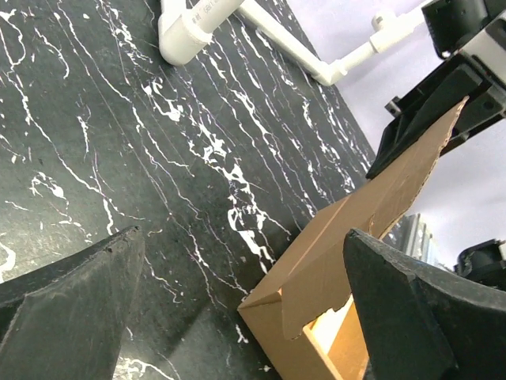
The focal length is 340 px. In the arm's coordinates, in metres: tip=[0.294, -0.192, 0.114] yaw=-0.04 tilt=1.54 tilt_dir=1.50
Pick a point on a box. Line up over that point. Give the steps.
Box: pixel (267, 310)
Spot straight below the gripper: (123, 293)
Offset right in the picture ≈ 0.096 m
Offset up in the picture ≈ 0.005 m (as if seen from straight overhead; perspective puts the point's pixel below the landing spot)
Picture right, in the arm's axes = (cos(yaw), sin(yaw)) = (cos(-0.04), sin(-0.04)) = (0.999, -0.040)
Picture up, in the arm's axes = (-sin(yaw), cos(yaw)) = (0.040, 0.999)
Move = offset right * picture right + offset up * picture up = 0.096 * (0.999, -0.040) + 0.005 * (0.040, 0.999) = (0.096, 0.001) m
Target = tip + move = (0.294, -0.192) + (0.096, 0.001) = (0.390, -0.191) m
Length of the move = sqrt(0.096^2 + 0.001^2) = 0.096 m
Lined up before moving (within 0.02 m)? 0.096 >= 0.02, so no
